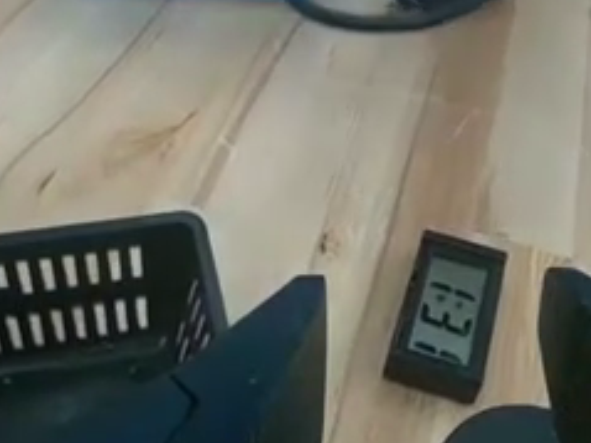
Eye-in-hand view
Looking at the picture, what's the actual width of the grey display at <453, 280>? 0.023 meters
